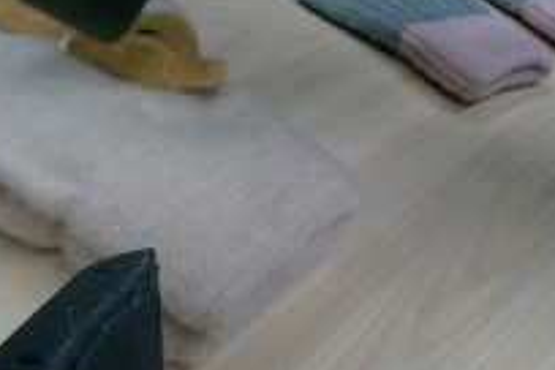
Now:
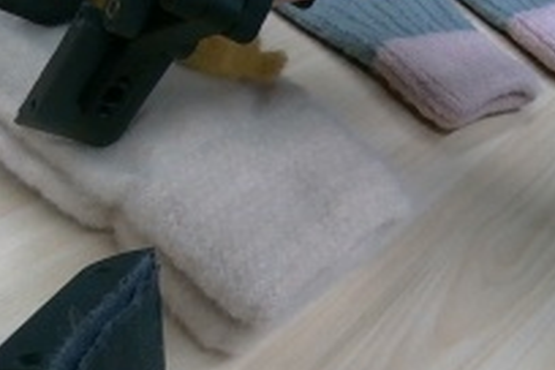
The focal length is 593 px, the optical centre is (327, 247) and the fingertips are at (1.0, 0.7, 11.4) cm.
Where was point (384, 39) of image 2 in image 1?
[407, 24]
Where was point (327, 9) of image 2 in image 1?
[353, 1]
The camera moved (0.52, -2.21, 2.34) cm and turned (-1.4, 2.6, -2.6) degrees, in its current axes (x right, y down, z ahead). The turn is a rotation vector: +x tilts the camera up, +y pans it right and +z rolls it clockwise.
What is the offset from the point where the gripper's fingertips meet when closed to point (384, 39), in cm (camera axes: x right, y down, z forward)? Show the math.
In image 1: (407, 24)
Lens distortion: small
With the camera's turn undone = (407, 24) rotated by (1.4, -2.6, 2.6) degrees = (391, 12)
Parallax in y = 12 − 39 = -27 px
Pixels from centre = 12 − 247 = -235 px
Depth = (focal length × move down − pixels from centre × move ahead) / parallax = (593 × (-2.21) − (-235) × 2.34) / (-27) = (-1310.53 − (-549.9)) / (-27) = -760.63 / (-27) = 28.2 cm
Right of the camera = (x − centre x) × depth / focal length = (384 − 327) × 28.2 / 593 = 2.7 cm
Down from the camera = (y − centre y) × depth / focal length = (39 − 247) × 28.2 / 593 = -9.9 cm
From the fingertips = (right, down, depth) − fingertips = (2.7, -9.9, 28.2) − (1.0, 0.7, 11.4) = (1.7, -10.6, 16.8) cm
If I closed now, would that point be between the fingertips? no
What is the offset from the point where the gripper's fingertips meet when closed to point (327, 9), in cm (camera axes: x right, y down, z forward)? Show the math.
In image 1: (353, 1)
Lens distortion: small
With the camera's turn undone = (353, 1) rotated by (1.4, -2.6, 2.6) degrees = (338, -15)
Parallax in y = -15 − 9 = -24 px
Pixels from centre = -15 − 247 = -262 px
Depth = (focal length × move down − pixels from centre × move ahead) / parallax = (593 × (-2.21) − (-262) × 2.34) / (-24) = (-1310.53 − (-613.08)) / (-24) = -697.45 / (-24) = 29.1 cm
Right of the camera = (x − centre x) × depth / focal length = (327 − 327) × 29.1 / 593 = 0.0 cm
Down from the camera = (y − centre y) × depth / focal length = (9 − 247) × 29.1 / 593 = -11.7 cm
From the fingertips = (right, down, depth) − fingertips = (0.0, -11.7, 29.1) − (1.0, 0.7, 11.4) = (-1.0, -12.4, 17.7) cm
If I closed now, would that point be between the fingertips? no
